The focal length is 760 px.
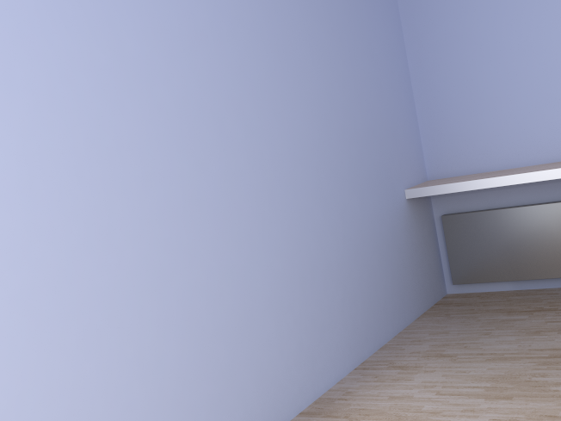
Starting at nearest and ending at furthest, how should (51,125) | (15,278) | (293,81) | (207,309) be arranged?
(15,278) → (51,125) → (207,309) → (293,81)

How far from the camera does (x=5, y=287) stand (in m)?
2.32

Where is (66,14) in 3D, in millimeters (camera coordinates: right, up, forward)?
(-757, 694, 2677)

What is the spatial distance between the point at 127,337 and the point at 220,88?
126cm

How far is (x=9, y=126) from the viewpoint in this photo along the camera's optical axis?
2403 millimetres

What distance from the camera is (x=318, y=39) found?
4.33m

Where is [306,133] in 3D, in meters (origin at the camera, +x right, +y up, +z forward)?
(0.14, 0.41, 4.08)

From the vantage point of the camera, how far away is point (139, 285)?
283cm

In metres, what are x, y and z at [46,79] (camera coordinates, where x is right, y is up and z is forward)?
(-0.79, 0.44, 2.56)

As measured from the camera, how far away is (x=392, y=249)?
4872 mm

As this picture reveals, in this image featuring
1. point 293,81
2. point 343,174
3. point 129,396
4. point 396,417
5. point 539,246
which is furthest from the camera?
point 539,246

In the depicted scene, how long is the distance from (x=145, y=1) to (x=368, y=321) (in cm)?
230

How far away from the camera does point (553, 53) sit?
499cm

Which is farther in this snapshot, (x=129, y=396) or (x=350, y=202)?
(x=350, y=202)

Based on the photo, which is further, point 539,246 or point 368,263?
point 539,246

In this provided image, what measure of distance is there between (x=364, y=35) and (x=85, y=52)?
99.6 inches

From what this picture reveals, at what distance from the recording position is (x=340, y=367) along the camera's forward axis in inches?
161

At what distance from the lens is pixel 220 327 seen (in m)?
3.23

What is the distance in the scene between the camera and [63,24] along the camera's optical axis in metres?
2.66

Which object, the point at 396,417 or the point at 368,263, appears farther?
the point at 368,263

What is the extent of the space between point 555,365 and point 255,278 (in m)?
1.52

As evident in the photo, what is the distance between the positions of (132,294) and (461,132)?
128 inches

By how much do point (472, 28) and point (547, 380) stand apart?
2.60m
